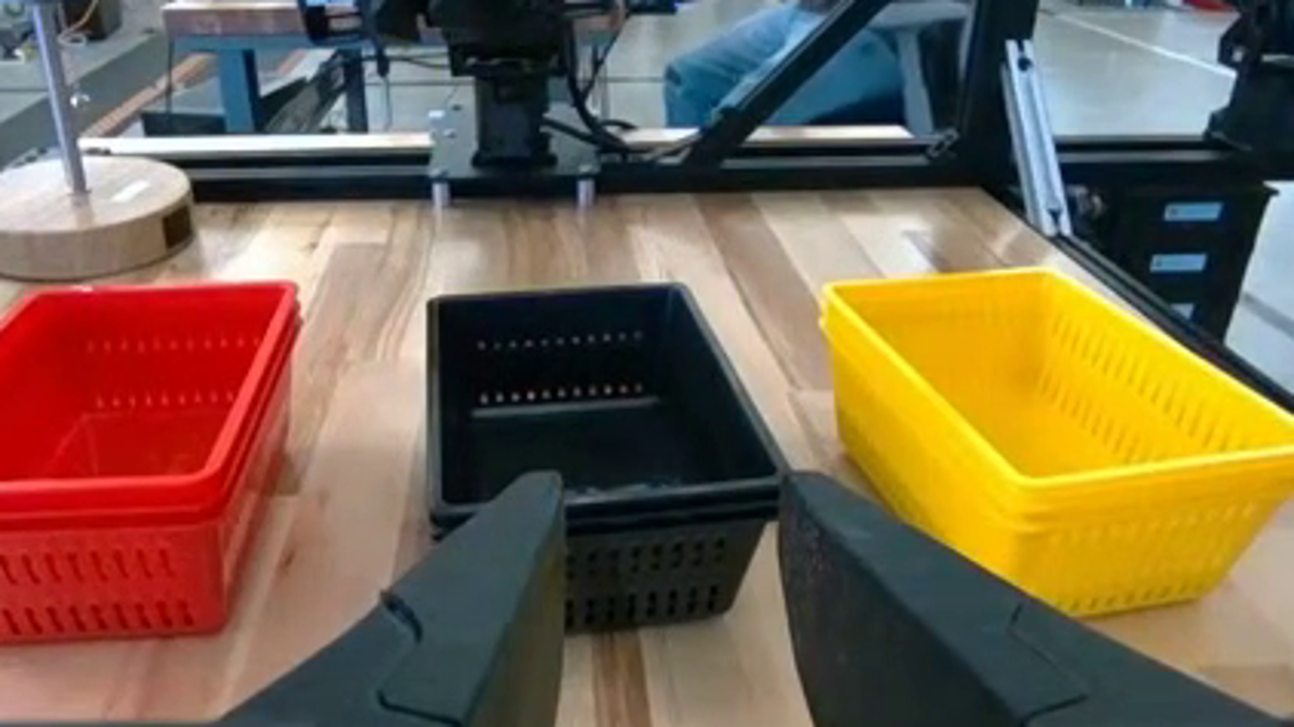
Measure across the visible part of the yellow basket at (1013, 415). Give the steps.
True span ~ 17.5 cm
Edge pixels: (829, 298), (1241, 552)
Span in the image = sqrt((1241 - 829)**2 + (552 - 298)**2) = 484 px
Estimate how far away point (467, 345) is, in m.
0.460
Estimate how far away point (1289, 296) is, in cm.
254.9
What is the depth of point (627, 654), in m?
0.341
